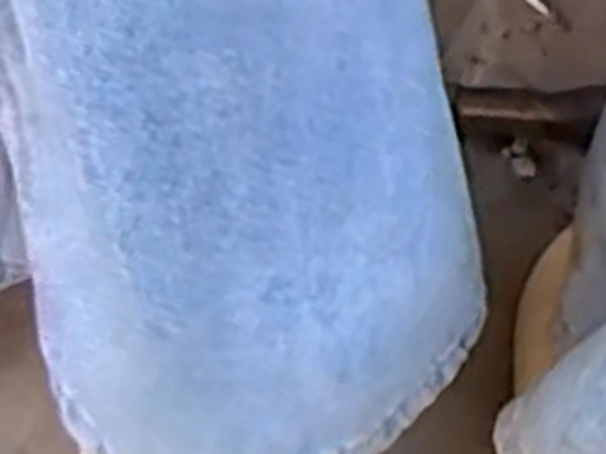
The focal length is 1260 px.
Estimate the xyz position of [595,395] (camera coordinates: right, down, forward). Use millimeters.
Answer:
(76, 44, 329)

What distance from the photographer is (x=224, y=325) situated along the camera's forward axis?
296 millimetres

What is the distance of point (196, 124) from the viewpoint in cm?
25.6

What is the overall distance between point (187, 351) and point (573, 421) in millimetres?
111

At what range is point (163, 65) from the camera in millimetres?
246

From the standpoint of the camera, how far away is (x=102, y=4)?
0.24m

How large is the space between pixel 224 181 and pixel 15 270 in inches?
6.17

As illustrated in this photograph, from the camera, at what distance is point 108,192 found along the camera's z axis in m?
0.27

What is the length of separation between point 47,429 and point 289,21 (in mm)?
268

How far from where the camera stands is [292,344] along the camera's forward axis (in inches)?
12.11

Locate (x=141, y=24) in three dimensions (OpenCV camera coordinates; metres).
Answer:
(-0.031, -0.038, 0.240)

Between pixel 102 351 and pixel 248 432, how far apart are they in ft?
0.14

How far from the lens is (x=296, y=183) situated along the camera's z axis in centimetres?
27.7

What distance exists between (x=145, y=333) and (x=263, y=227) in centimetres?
3.9

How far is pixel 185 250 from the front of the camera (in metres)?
0.28

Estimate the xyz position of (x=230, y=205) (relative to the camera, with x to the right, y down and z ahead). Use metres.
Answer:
(-0.016, -0.005, 0.272)

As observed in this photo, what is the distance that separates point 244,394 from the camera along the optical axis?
1.028 ft
